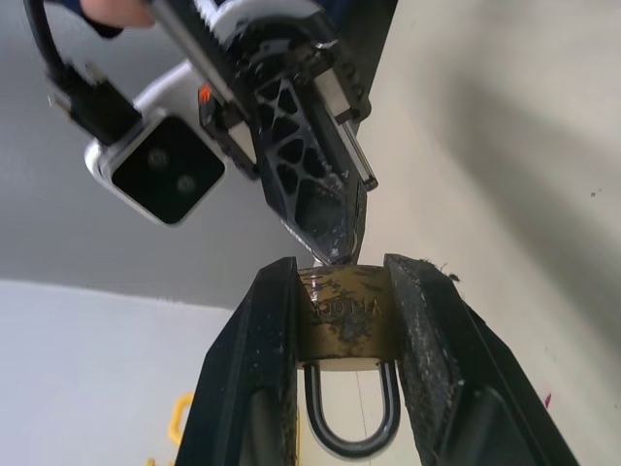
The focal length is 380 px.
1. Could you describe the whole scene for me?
Two dark jaws come in from the bottom of the picture and grip a brass padlock with its metal shackle pointing down. Above it, a black mechanical part with triangular cutouts reaches toward the lock, next to a white-framed device with a dark square face and a cable. The background is a mix of pale and grey surfaces, with something yellow at the lower left.
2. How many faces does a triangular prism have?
Five faces
3. Say the depth of point [543, 215].
18.7 cm.
4. Say the depth of the brass padlock at pixel [346, 317].
8.9 cm.
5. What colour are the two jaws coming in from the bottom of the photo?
They are black.
6. Estimate the distance between the camera and point [203, 387].
6.2 cm.
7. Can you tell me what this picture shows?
A close-up view of dark gripper jaws holding a brass padlock, with another mechanical gripper-like device reaching toward it above a pale surface.
